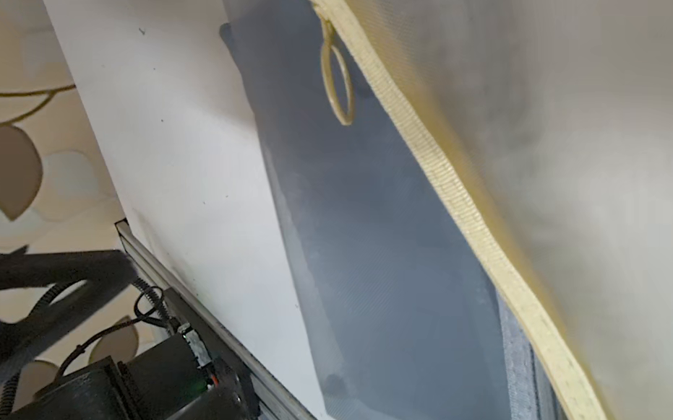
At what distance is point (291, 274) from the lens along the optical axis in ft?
0.991

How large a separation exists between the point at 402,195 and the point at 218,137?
180 mm

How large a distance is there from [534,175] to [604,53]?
0.038 metres

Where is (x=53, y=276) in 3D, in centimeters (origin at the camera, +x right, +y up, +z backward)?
(-11.8, -2.4, -26.4)

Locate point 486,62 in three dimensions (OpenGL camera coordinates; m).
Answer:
(0.039, 0.036, -0.120)

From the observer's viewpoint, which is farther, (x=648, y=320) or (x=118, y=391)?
(x=118, y=391)

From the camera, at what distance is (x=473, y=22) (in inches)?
4.63

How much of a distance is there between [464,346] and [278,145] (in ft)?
0.413

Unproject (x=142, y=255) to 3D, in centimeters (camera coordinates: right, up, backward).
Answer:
(-23.9, -4.9, -74.7)

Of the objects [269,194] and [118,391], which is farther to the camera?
[118,391]

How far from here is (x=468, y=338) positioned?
176 mm

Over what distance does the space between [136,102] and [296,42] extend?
0.308 meters

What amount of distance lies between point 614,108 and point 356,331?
18.1cm

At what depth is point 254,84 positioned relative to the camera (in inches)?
9.62

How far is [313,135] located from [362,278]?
63mm

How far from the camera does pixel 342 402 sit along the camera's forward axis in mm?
307

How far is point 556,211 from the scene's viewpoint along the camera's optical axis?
0.397ft

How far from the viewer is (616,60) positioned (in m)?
0.090

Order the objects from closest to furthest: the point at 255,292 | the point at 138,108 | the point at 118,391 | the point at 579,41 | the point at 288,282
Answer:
the point at 579,41, the point at 288,282, the point at 255,292, the point at 138,108, the point at 118,391

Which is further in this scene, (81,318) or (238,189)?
(238,189)

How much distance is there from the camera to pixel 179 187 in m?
0.456

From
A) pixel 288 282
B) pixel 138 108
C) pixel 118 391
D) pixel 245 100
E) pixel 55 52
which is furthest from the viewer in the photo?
pixel 55 52

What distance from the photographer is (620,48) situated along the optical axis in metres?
0.089
